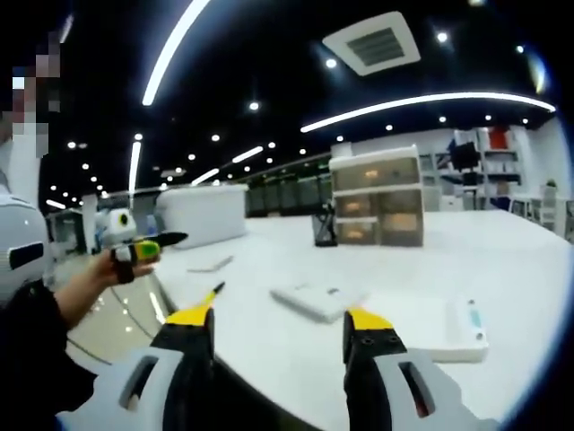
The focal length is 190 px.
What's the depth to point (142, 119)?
Looks like 2442 mm.

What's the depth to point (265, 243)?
Looks like 674 mm.

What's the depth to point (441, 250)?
Looks like 308 mm.

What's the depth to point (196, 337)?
Looks like 69 mm.

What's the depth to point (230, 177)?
Looks like 5992 mm.

